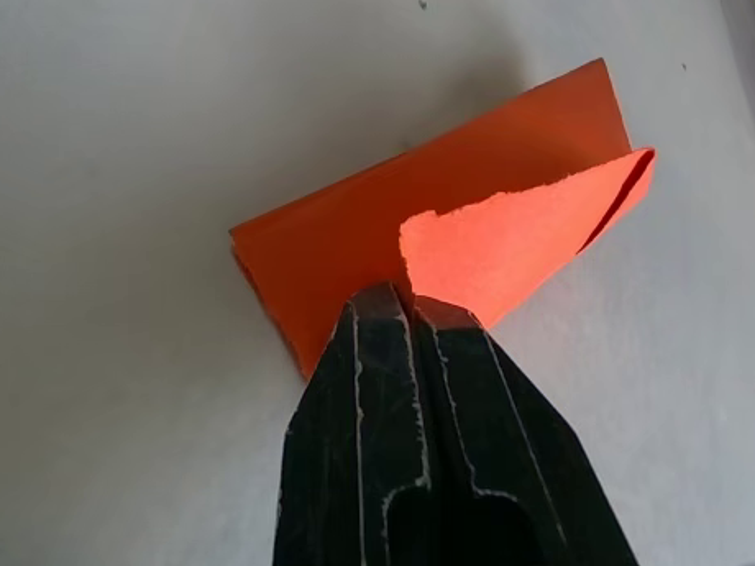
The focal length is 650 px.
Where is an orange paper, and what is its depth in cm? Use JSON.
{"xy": [466, 220], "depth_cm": 11.5}
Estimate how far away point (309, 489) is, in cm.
6.1
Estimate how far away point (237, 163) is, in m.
0.118
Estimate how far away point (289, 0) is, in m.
0.143
